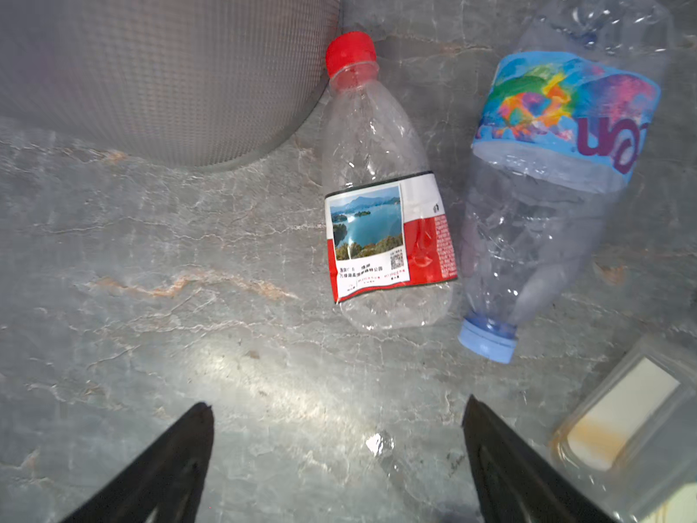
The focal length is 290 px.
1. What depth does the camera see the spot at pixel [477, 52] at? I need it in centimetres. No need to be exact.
About 21 centimetres from the camera.
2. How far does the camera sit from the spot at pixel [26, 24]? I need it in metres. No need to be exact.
About 0.08 metres from the camera.
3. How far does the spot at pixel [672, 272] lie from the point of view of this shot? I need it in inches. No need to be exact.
The spot at pixel [672, 272] sits about 8 inches away.
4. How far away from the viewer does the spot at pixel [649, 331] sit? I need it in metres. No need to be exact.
Roughly 0.21 metres.
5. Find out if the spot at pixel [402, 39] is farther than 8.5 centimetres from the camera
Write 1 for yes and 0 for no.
1
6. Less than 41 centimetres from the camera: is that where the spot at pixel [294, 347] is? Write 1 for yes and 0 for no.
1
